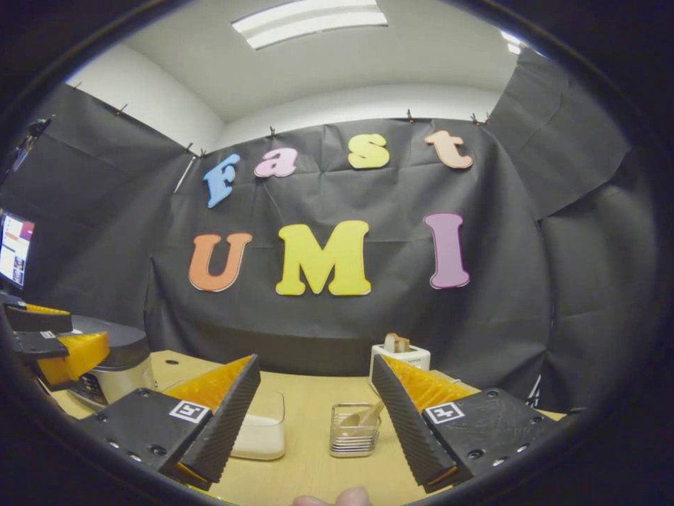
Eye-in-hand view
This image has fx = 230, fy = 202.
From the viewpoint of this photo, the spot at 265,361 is 76.8cm away.
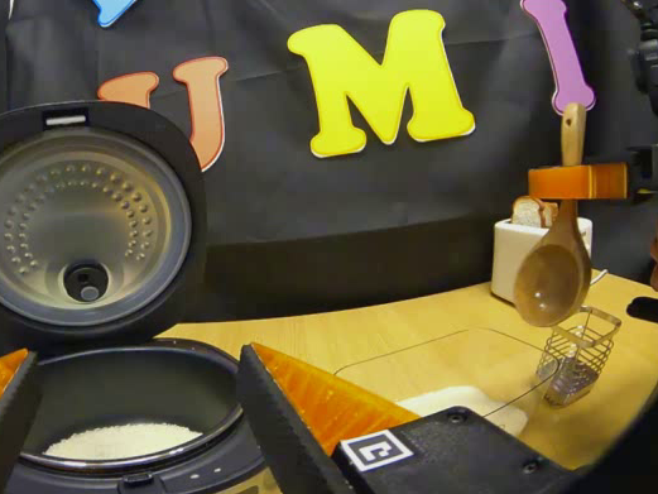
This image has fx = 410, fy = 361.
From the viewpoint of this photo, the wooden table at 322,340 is 70.6cm away.
